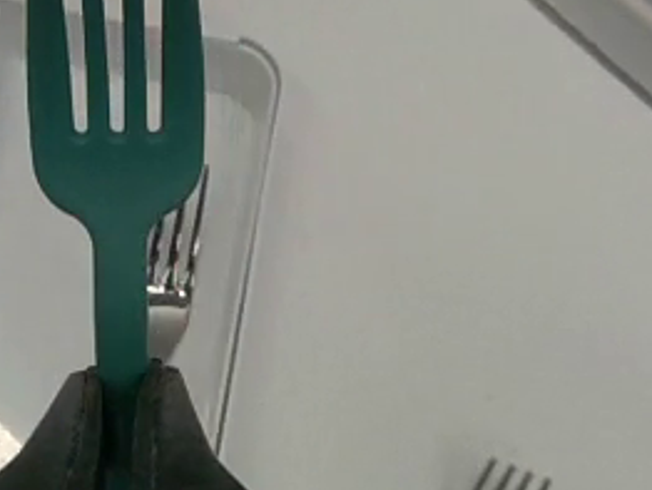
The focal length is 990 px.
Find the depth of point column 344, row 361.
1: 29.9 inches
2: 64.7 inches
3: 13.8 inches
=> 3
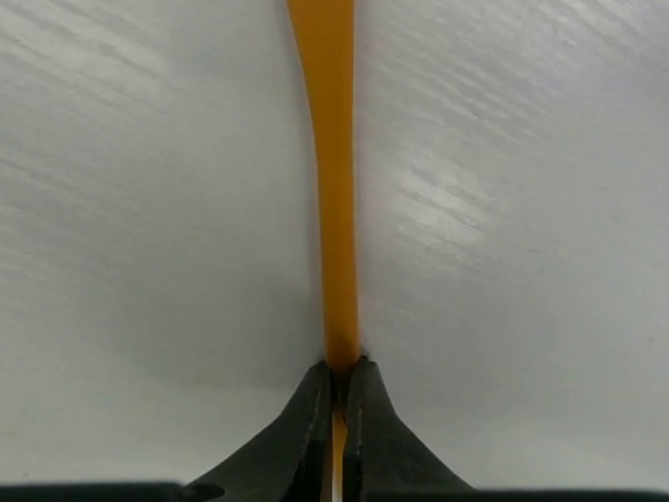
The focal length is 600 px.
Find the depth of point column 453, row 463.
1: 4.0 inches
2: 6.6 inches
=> 2
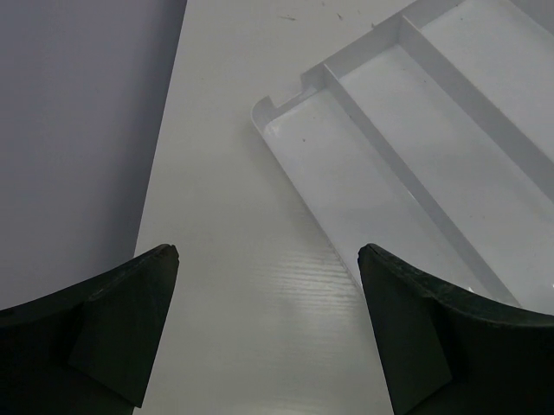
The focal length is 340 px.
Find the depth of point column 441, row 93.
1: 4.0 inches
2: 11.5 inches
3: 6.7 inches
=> 2
